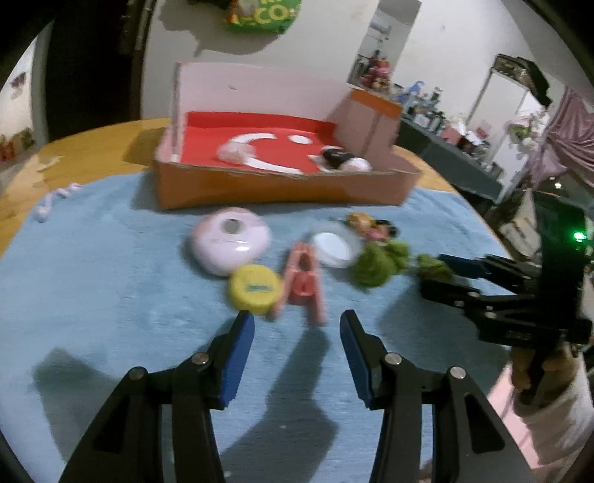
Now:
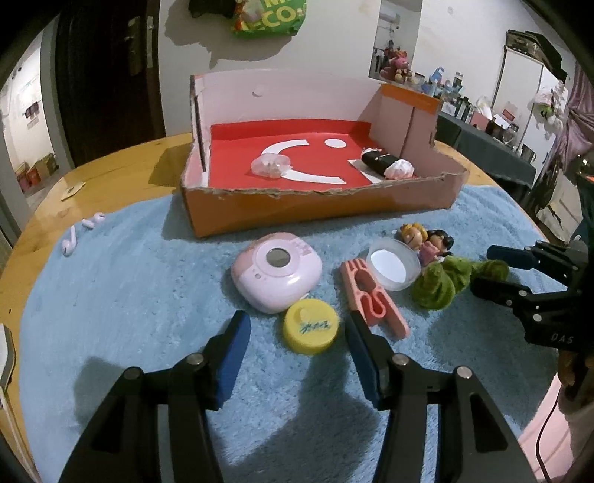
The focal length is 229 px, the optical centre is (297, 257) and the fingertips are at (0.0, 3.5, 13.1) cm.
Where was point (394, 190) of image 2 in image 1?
[345, 181]
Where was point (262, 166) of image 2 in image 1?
[229, 152]
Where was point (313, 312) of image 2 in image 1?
[258, 276]
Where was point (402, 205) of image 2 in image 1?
[354, 197]
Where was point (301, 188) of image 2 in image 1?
[260, 171]
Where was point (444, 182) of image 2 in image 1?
[394, 179]
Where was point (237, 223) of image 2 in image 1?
[200, 199]
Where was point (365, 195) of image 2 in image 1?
[318, 182]
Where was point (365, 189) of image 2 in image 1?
[318, 176]
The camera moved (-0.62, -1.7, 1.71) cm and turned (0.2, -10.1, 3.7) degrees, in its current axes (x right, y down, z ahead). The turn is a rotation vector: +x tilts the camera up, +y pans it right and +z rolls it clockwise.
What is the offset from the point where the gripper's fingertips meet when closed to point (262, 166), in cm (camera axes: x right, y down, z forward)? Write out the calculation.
In image 1: (229, 152)
Lens distortion: too large to triangulate
Depth by eye ≈ 21.5 cm
Right of the camera ≈ -3.5 cm
Down from the camera ≈ -9.2 cm
From the fingertips = (right, down, depth) - fingertips = (-3.5, -9.2, 21.5) - (0.0, 3.5, 13.1) = (-3.5, -12.7, 8.4) cm
Between the fingers? no
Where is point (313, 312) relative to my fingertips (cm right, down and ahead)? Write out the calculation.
In image 1: (258, 276)
Lens distortion: small
Corrected for the turn = (258, 276) rotated by (-0.2, 10.1, -3.7) degrees = (300, 278)
Disparity in y = 278 - 312 = -34 px
Pixels from centre = 278 - 257 = 21 px
Depth = (focal length · move down - pixels from centre · move ahead) / disparity = (229 · (-1.7) - 21 · 1.71) / (-34) = (-389.3 - 35.91) / (-34) = -425.21 / (-34) = 12.5 cm
Right of the camera = (x - centre x) · depth / focal length = (313 - 297) · 12.5 / 229 = 0.9 cm
Down from the camera = (y - centre y) · depth / focal length = (312 - 257) · 12.5 / 229 = 3.0 cm
From the fingertips = (right, down, depth) - fingertips = (0.9, 3.0, 12.5) - (0.0, 3.5, 13.1) = (0.9, -0.5, -0.6) cm
Between the fingers? yes
